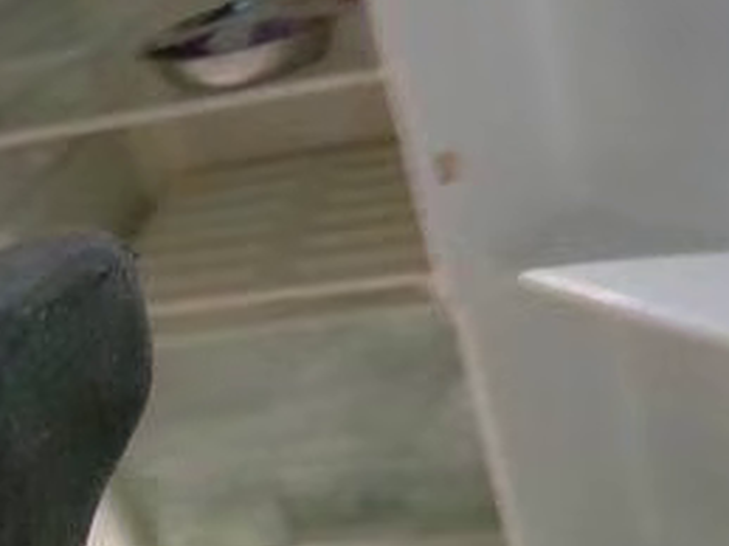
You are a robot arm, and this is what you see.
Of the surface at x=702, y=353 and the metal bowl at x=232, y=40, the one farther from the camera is the metal bowl at x=232, y=40.
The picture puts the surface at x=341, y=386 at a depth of 90.0 cm.
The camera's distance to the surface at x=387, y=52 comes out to 51.2 cm.
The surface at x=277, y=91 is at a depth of 78.6 cm.
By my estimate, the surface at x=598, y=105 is 53.5 cm from the camera.
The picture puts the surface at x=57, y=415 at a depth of 8.4 cm.
